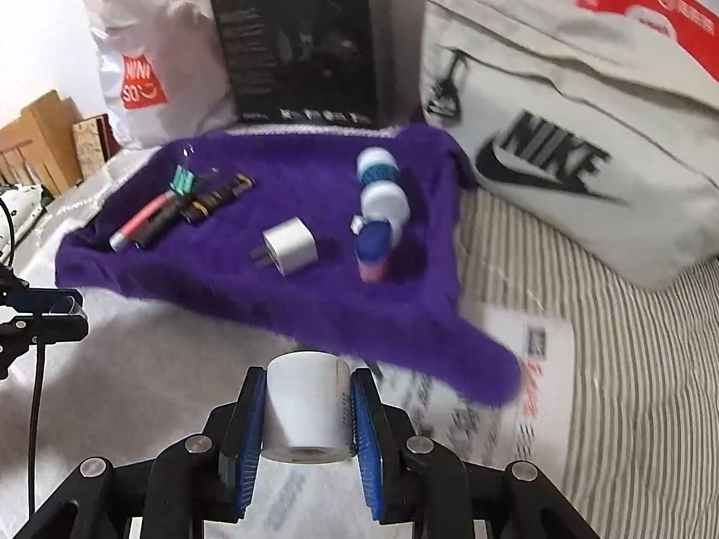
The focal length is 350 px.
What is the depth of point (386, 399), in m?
0.18
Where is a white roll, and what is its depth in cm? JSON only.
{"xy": [307, 408], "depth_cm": 9.7}
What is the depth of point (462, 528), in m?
0.05
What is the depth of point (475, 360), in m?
0.16
